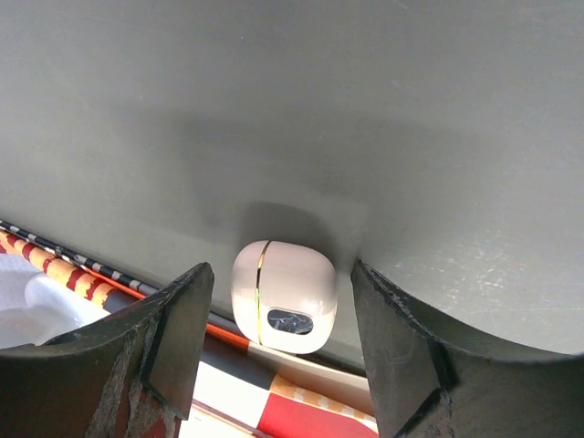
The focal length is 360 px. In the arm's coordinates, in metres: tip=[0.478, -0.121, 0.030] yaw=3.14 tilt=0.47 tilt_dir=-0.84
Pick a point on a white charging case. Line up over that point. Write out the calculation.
White charging case: pixel (283, 282)
Going straight down, the gripper lands at: (282, 270)
Offset right in the picture ≈ 0.004 m
Offset up in the picture ≈ 0.004 m
Picture right, in the arm's axes = (cos(yaw), sin(yaw)) = (cos(3.14), sin(3.14)) = (-1.000, 0.002)
Picture up, in the arm's axes = (-sin(yaw), cos(yaw)) = (-0.002, -1.000)
Move = offset right × picture right + offset up × picture up = 0.004 × (-1.000, 0.002) + 0.004 × (-0.002, -1.000) = (-0.004, -0.004) m
New position = tip + move = (0.478, -0.121) + (-0.004, -0.004) = (0.474, -0.125) m
Length of the move = √((-0.004)² + (-0.004)²) = 0.006 m
Lined up to begin with (within 0.02 m)? 0.006 < 0.02, so yes
